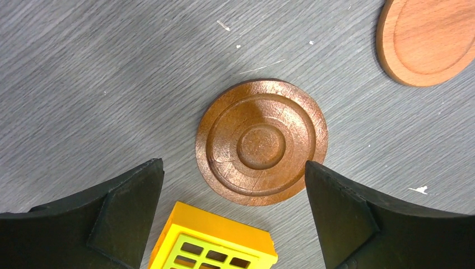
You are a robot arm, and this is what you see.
Query: Along the gripper's pointing direction, how far is the fingertip plane from the ringed coaster at (x=262, y=134)?
Result: 4.6 cm
Query: Tell me whether the ringed coaster at (x=262, y=134) is left or right of the end effector.
Result: right
